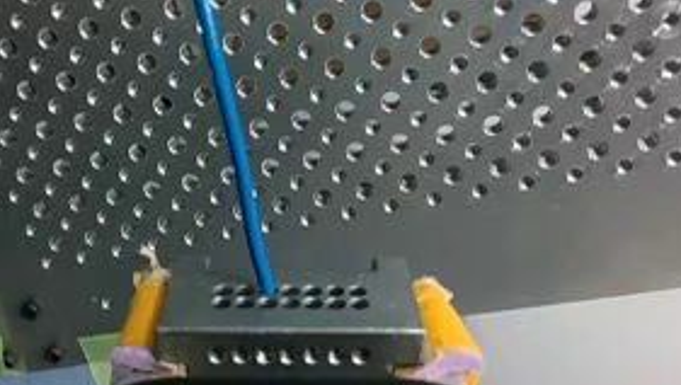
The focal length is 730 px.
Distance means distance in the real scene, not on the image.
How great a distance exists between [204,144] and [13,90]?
0.09m

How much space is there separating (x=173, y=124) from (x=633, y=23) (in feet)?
0.62

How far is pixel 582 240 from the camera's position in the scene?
33.1cm

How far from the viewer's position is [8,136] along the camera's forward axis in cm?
33.0

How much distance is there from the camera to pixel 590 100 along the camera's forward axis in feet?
1.00

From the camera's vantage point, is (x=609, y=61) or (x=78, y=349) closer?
(x=609, y=61)

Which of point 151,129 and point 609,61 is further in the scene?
point 151,129

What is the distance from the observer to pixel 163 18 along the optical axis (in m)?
0.30

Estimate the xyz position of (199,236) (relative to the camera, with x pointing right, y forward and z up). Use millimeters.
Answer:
(-67, 345, -21)

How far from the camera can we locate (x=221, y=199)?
13.23 inches

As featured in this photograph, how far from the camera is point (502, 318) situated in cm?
35.4

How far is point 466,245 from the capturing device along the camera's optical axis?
0.34 m

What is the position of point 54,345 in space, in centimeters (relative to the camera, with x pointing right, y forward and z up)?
(-15.4, 38.3, -8.2)

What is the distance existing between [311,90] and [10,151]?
0.14 metres

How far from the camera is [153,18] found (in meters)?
0.30

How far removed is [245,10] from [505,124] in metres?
0.12

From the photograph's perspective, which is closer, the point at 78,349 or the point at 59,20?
the point at 59,20

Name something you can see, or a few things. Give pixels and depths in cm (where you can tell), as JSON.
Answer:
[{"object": "perforated grey metal table", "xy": [514, 64], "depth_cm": 29.6}, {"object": "dark grey rectangular connector block", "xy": [292, 330]}, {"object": "blue cable", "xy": [233, 124]}]
